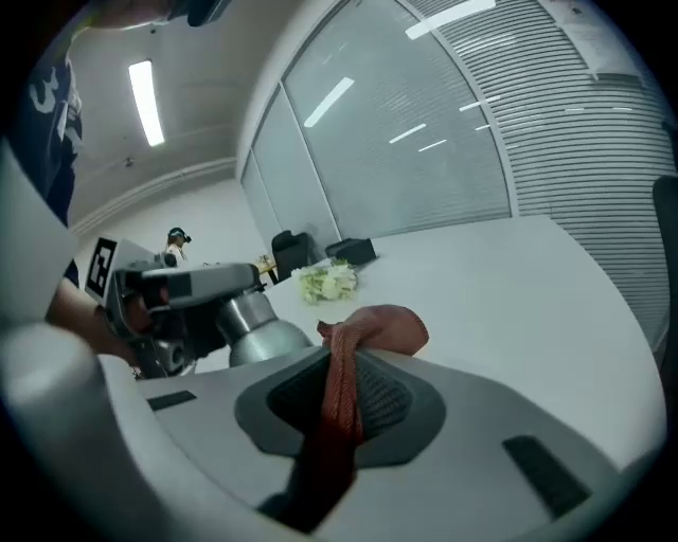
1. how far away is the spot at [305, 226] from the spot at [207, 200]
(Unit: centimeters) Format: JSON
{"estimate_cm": 237.6}
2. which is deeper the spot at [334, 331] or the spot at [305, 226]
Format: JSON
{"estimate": "spot at [305, 226]"}
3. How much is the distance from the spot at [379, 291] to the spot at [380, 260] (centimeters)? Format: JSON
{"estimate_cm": 21.5}
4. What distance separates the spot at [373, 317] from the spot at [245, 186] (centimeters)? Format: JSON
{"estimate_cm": 334.0}
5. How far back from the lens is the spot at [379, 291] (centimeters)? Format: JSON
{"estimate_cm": 33.9}
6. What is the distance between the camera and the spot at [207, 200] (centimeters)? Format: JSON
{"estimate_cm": 227.2}
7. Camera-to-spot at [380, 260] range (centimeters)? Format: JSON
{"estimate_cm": 53.4}
